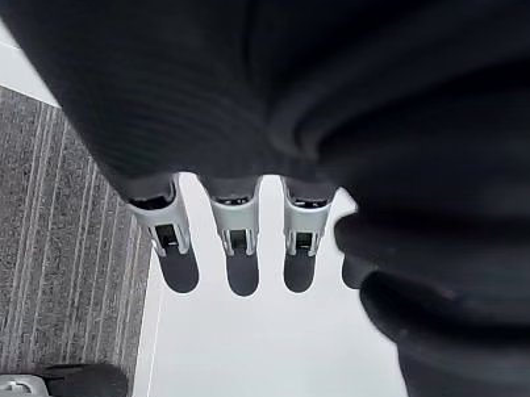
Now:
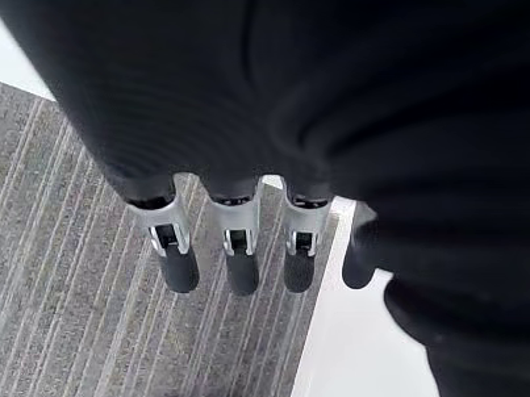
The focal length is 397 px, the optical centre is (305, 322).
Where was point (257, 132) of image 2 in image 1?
on the gripper
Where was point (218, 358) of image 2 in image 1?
[45, 318]
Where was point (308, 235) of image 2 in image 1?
on the gripper
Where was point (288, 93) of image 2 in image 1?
on the gripper
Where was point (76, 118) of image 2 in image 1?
on the gripper
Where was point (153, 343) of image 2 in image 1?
out of view
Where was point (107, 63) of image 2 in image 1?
on the gripper
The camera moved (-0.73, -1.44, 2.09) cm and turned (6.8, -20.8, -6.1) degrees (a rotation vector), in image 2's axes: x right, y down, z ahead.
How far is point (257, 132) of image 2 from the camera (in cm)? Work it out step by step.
Match in image 1: it moves with the camera, so can't triangulate
Depth ≈ 6.2 cm
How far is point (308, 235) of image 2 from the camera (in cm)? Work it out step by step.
Match in image 1: it moves with the camera, so can't triangulate
Depth ≈ 16.5 cm
